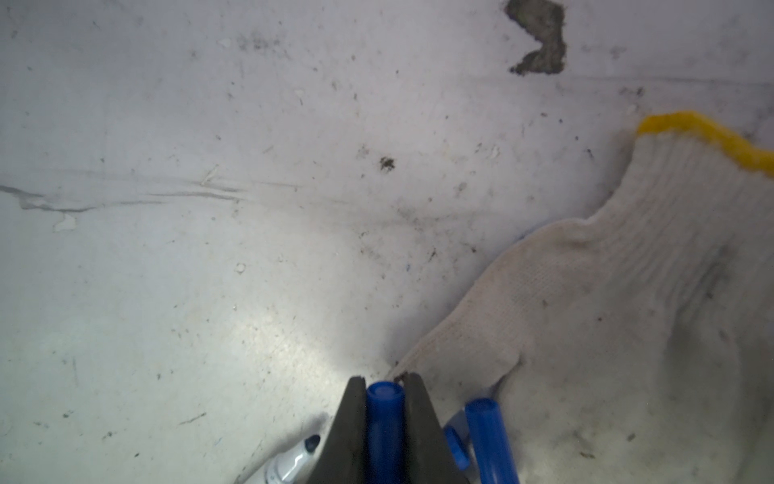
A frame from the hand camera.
- Looking from the bottom of the picture upward, is the uncapped pen located at (293, 461) seen earlier than the knitted glove located at (607, 335)?
= yes
- Which gripper side, left or right, should face away from the knitted glove located at (607, 335) for a sideways push, as the camera sees it?
= left
- Reading this image like a line of English text, which would you reach first, the knitted glove located at (607, 335) or the blue pen cap located at (384, 418)?
= the blue pen cap
- If a horizontal line swept up the image from its bottom edge, which would it touch first, the knitted glove located at (607, 335) or the blue pen cap located at (384, 418)?
= the blue pen cap
